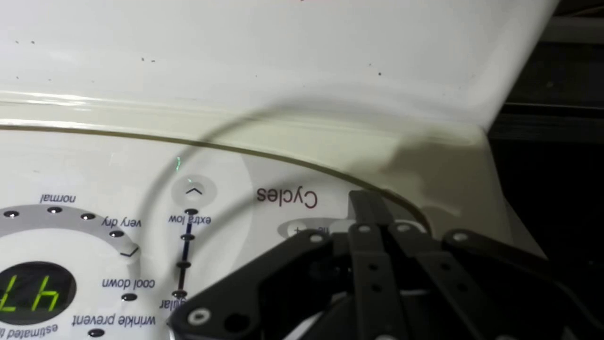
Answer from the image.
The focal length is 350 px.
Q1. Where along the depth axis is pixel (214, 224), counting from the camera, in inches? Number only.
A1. 6.5

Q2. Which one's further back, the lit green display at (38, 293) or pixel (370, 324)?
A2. lit green display at (38, 293)

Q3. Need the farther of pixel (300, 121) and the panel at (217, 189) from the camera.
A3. pixel (300, 121)

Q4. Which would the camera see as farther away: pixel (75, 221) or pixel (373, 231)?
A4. pixel (75, 221)

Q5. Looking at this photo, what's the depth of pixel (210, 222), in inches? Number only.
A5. 6.5

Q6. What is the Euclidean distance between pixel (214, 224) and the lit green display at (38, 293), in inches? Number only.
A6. 3.0

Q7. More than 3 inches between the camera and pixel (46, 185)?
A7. yes

